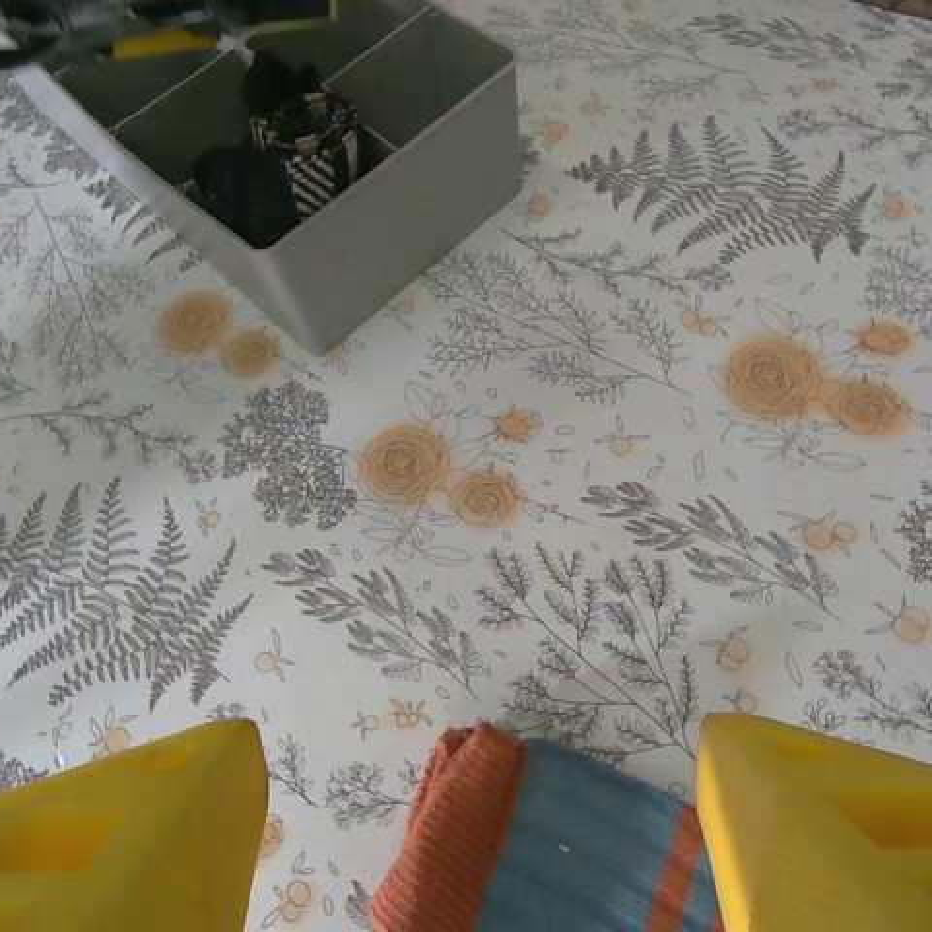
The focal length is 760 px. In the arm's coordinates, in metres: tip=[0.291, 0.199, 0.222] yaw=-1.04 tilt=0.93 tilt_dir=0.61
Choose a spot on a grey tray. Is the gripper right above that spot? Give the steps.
Grey tray: at (408, 214)
Going straight down, the gripper lands at: (539, 828)
Error right in the picture: about -0.044 m
Error up in the picture: about 0.259 m
Picture right, in the arm's axes = (cos(yaw), sin(yaw)) = (cos(-1.04), sin(-1.04)) = (0.506, -0.862)
Picture up, in the arm's axes = (-sin(yaw), cos(yaw)) = (0.862, 0.506)
Move = error right * picture right + error up * picture up = -0.044 * (0.506, -0.862) + 0.259 * (0.862, 0.506) = (0.201, 0.169) m
Goal = tip + move = (0.291, 0.199) + (0.201, 0.169) = (0.492, 0.368) m
Distance to move = sqrt(0.201^2 + 0.169^2) = 0.263 m
Lined up (within 0.02 m)? 0.263 >= 0.02, so no
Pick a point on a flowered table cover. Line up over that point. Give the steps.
Flowered table cover: at (661, 350)
Going straight down, the gripper lands at: (539, 828)
Error right in the picture: about 0.070 m
Error up in the picture: about 0.204 m
Picture right, in the arm's axes = (cos(yaw), sin(yaw)) = (cos(-1.04), sin(-1.04)) = (0.506, -0.862)
Picture up, in the arm's axes = (-sin(yaw), cos(yaw)) = (0.862, 0.506)
Move = error right * picture right + error up * picture up = 0.070 * (0.506, -0.862) + 0.204 * (0.862, 0.506) = (0.211, 0.043) m
Goal = tip + move = (0.291, 0.199) + (0.211, 0.043) = (0.502, 0.242) m
Distance to move = sqrt(0.211^2 + 0.043^2) = 0.215 m
Lined up already (within 0.02 m)? 0.215 >= 0.02, so no
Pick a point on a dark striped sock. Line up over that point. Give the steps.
Dark striped sock: at (286, 160)
Going straight down, the gripper lands at: (539, 828)
Error right in the picture: about -0.080 m
Error up in the picture: about 0.233 m
Picture right, in the arm's axes = (cos(yaw), sin(yaw)) = (cos(-1.04), sin(-1.04)) = (0.506, -0.862)
Picture up, in the arm's axes = (-sin(yaw), cos(yaw)) = (0.862, 0.506)
Move = error right * picture right + error up * picture up = -0.080 * (0.506, -0.862) + 0.233 * (0.862, 0.506) = (0.160, 0.187) m
Goal = tip + move = (0.291, 0.199) + (0.160, 0.187) = (0.451, 0.386) m
Distance to move = sqrt(0.160^2 + 0.187^2) = 0.246 m
Lined up already (within 0.02 m)? 0.246 >= 0.02, so no
